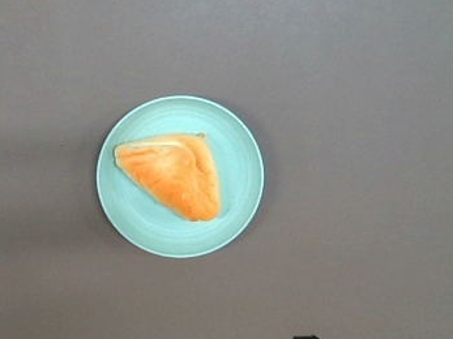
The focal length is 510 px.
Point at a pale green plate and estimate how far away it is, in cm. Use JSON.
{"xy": [150, 226], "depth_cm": 62.4}
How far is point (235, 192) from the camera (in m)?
0.62
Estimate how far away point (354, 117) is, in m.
0.61
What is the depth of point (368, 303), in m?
0.66
